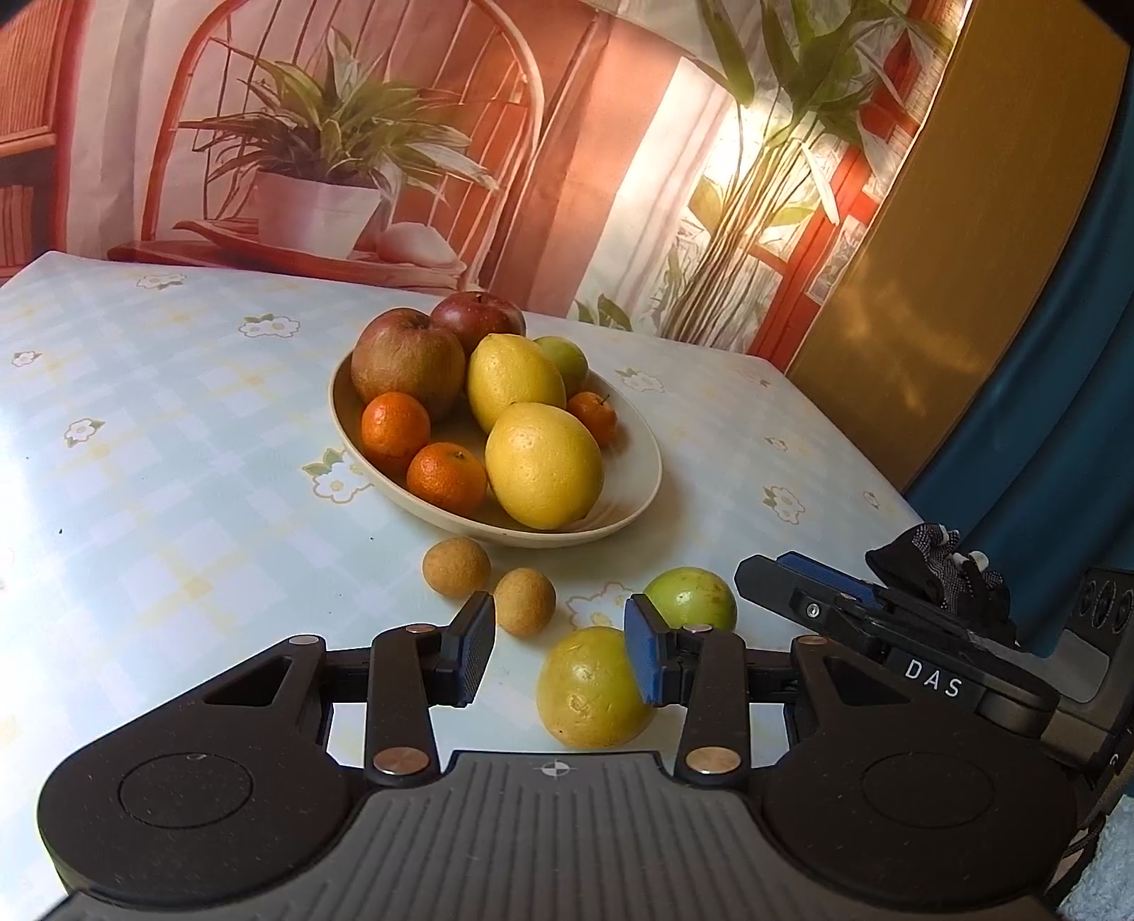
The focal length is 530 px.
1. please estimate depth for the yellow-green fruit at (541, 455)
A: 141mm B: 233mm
B
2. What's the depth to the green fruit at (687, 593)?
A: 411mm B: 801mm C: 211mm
C
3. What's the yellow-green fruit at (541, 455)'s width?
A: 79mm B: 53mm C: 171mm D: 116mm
B
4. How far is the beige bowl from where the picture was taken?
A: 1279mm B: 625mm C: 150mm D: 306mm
D
